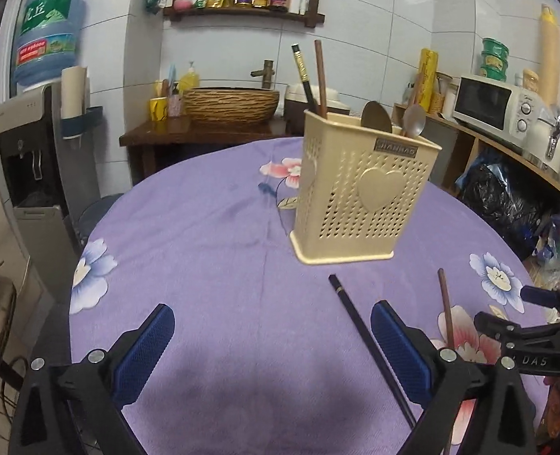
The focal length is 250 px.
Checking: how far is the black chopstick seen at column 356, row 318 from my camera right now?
212mm, roughly.
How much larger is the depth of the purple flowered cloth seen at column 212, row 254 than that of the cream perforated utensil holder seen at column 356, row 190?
Roughly 38mm farther from the camera.
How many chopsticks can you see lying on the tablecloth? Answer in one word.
Two
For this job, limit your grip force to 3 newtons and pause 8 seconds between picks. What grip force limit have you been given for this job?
My grip force limit is 3 newtons.
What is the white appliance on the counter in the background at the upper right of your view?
A microwave oven
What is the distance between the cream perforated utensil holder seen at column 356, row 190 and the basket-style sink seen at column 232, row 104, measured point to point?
roughly 677mm
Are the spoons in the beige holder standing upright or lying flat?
The spoons are standing upright in the holder.
